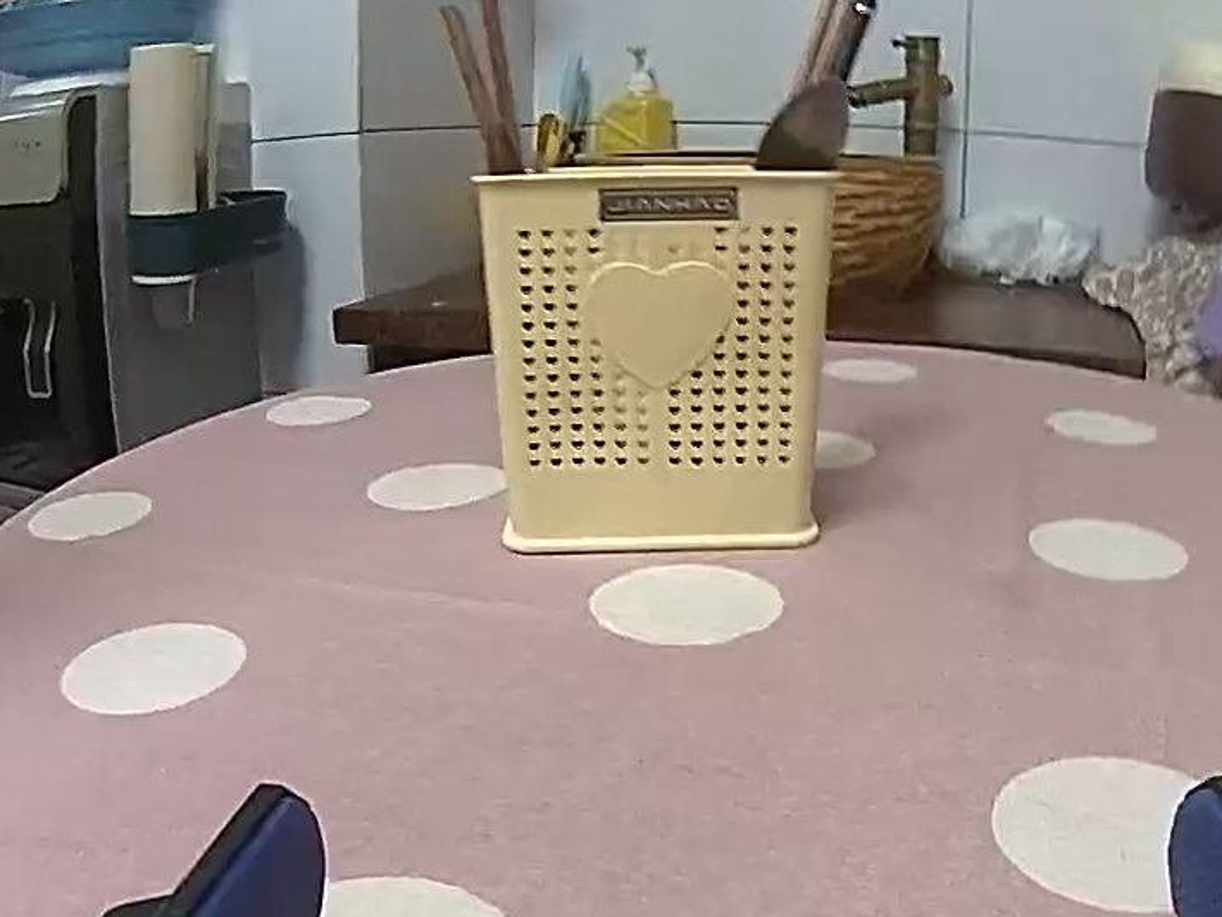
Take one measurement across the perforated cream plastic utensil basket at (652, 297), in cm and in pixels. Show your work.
True size ~ 12.8 cm
Edges: (495, 356), (819, 352)
Apparent size = sqrt((819 - 495)**2 + (356 - 352)**2) = 324 px
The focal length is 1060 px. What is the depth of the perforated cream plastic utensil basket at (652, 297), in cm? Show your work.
Depth = focal length * true size / apparent size = 1060 * 12.8 / 324 = 41.9 cm
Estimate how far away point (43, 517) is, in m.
0.46
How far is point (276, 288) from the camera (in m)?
1.12
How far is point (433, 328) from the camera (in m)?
1.00
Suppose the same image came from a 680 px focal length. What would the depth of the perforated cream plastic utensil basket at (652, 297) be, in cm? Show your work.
Depth = focal length * true size / apparent size = 680 * 12.8 / 324 = 26.9 cm
